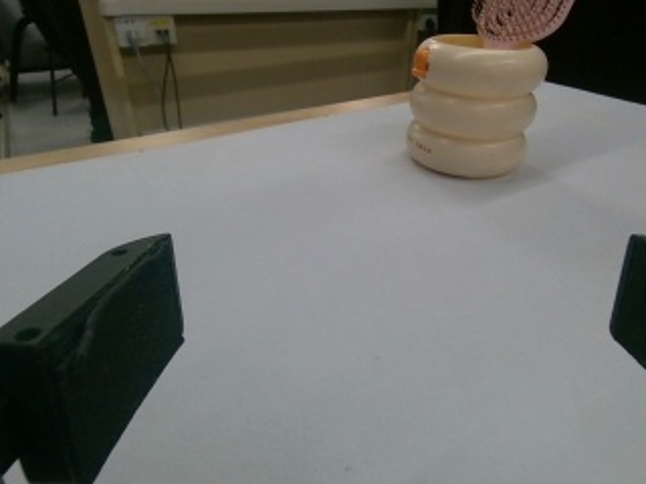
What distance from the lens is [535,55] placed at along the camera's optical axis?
1.015 feet

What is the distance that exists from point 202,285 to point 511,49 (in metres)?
0.293

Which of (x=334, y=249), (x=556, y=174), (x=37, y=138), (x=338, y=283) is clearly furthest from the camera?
(x=37, y=138)

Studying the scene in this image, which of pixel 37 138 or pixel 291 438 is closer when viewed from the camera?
pixel 291 438

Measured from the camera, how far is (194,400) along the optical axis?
17.6 centimetres

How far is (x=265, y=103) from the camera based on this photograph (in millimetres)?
1652

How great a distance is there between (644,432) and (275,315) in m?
0.162

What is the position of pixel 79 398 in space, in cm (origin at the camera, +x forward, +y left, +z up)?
(6.3, 3.4, -2.2)

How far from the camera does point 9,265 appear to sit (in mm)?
251

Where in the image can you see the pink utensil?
(519, 19)

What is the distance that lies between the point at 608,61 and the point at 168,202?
101.7 cm

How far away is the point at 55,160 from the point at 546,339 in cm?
43.7

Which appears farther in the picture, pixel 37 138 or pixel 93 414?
pixel 37 138

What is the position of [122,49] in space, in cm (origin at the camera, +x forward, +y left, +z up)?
(138.2, 62.0, 59.8)

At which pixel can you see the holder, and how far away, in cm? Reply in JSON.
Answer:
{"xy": [475, 107], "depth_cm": 32.1}

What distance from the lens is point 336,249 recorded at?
10.49 inches

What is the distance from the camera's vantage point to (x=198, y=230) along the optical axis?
0.284 metres

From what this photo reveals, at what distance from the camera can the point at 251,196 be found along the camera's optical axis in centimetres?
32.5

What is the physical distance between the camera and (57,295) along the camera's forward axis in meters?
0.070
